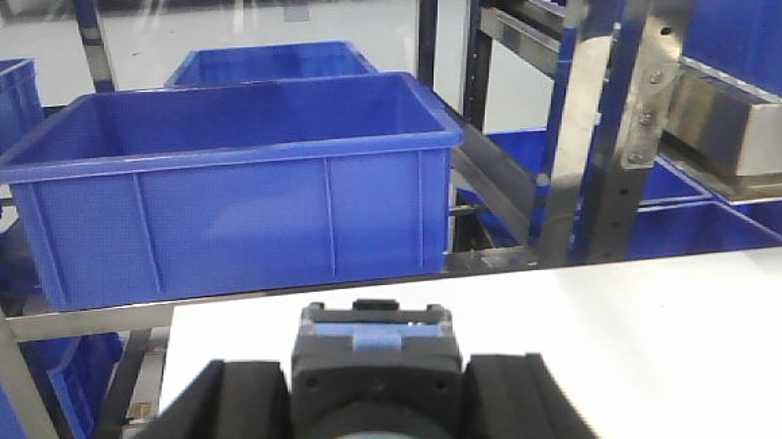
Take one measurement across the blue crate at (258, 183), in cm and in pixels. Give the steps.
Actual size ≈ 43.9 cm
Opposite edges: (18, 208), (448, 164)
Size in pixels = √((448 - 18)² + (208 - 164)²) = 432 px
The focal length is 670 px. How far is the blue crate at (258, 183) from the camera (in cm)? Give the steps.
Depth = focal length · actual size / size in pixels = 670 · 43.9 / 432 = 68.1 cm
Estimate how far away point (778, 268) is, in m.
0.687
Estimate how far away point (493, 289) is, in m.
0.667
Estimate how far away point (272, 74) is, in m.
1.389
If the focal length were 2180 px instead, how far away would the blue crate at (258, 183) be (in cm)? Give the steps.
Depth = focal length · actual size / size in pixels = 2180 · 43.9 / 432 = 221.5 cm
